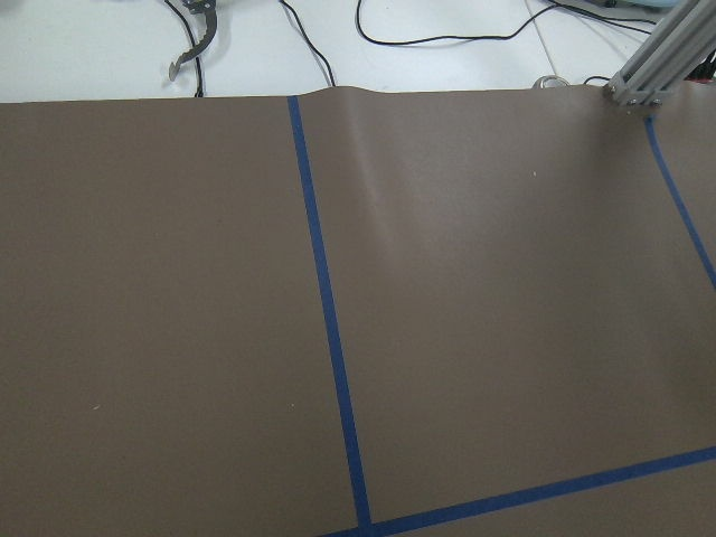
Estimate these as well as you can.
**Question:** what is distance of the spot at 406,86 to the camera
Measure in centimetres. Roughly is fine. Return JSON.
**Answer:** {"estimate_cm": 70}

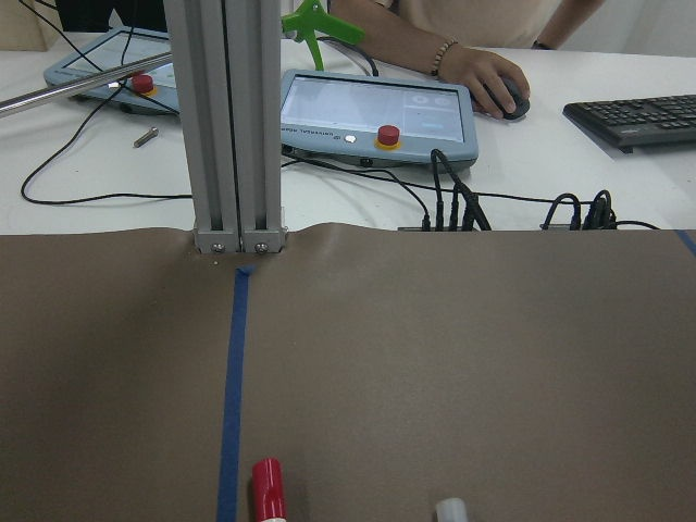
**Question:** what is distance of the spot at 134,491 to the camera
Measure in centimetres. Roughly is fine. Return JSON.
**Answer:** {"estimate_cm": 27}

